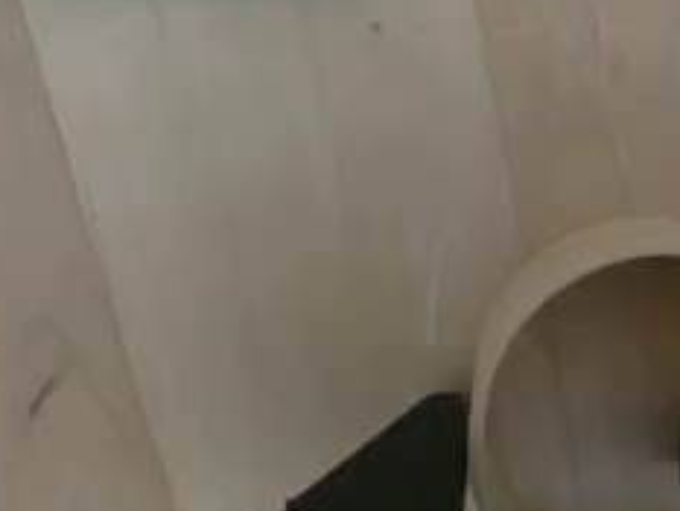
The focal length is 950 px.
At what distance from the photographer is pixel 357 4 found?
0.103 meters

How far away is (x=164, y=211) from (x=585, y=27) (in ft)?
0.167

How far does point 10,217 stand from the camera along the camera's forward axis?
0.112 metres

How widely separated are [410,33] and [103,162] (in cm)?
3.7

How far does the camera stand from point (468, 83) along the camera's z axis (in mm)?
103

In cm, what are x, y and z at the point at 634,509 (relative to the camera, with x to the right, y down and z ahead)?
(3.5, 3.1, 11.0)

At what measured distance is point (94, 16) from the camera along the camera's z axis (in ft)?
0.350

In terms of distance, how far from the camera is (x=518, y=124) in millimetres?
103

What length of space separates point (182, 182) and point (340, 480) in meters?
0.042

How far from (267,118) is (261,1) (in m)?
0.012

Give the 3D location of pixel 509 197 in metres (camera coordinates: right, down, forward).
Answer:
(0.019, -0.007, 0.105)

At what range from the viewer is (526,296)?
0.102 meters

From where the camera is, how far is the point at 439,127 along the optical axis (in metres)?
0.105

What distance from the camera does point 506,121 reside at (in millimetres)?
103
